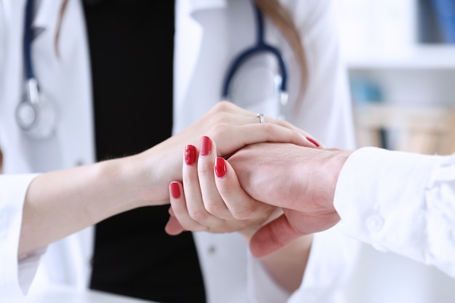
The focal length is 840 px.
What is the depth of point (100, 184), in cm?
85.4
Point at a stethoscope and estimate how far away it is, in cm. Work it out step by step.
Location: (256, 51)
Opposite edges: (254, 6), (278, 118)
Apparent size = √((278 - 254)² + (118 - 6)²) = 115 px
Actual size ≈ 14.3 cm
Depth = focal length · actual size / apparent size = 840 · 14.3 / 115 = 104.5 cm
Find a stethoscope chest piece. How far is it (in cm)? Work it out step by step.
Location: (35, 112)
Opposite edges: (27, 80), (42, 138)
Apparent size = √((42 - 27)² + (138 - 80)²) = 60 px
Actual size ≈ 7.4 cm
Depth = focal length · actual size / apparent size = 840 · 7.4 / 60 = 103.6 cm
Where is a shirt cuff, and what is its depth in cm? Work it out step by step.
Location: (387, 200)
Opposite edges: (364, 147), (415, 259)
Apparent size = √((415 - 364)² + (259 - 147)²) = 123 px
Actual size ≈ 10.2 cm
Depth = focal length · actual size / apparent size = 840 · 10.2 / 123 = 69.7 cm
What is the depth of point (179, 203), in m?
0.83
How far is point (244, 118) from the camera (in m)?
0.85
